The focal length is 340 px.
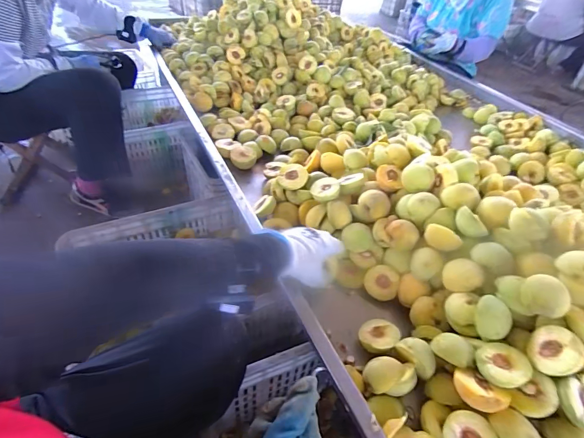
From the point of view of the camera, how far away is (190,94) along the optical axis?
104.7cm

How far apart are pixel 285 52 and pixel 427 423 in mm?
1170

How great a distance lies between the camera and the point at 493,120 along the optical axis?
3.696 ft

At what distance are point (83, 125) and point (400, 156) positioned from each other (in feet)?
3.203

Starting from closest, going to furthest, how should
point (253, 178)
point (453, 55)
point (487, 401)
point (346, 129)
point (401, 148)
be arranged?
point (487, 401), point (401, 148), point (253, 178), point (346, 129), point (453, 55)

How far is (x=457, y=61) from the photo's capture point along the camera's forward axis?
1566mm

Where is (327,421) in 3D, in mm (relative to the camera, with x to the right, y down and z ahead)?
(81, 469, 782)

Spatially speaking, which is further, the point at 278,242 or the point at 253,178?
the point at 253,178

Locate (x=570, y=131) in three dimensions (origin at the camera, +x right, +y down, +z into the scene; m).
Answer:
(0.906, -0.284, 1.099)

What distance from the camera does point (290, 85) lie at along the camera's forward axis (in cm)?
112.6

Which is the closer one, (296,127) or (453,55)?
(296,127)

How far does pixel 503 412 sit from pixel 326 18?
1545 millimetres

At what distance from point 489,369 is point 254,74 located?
107.0 centimetres

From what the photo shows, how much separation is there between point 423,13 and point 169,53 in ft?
4.262

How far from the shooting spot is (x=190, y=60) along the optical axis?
1.143 meters

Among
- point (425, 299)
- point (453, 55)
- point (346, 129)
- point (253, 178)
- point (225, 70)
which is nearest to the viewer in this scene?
point (425, 299)

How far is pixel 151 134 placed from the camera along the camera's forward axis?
1215mm

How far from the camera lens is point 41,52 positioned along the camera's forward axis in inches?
39.64

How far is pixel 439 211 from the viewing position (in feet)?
1.906

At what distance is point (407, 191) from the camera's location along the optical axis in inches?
25.21

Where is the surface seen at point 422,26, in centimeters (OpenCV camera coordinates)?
(65.0, -95.8, 168.1)

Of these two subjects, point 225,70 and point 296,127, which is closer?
point 296,127

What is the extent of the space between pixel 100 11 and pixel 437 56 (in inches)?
54.56
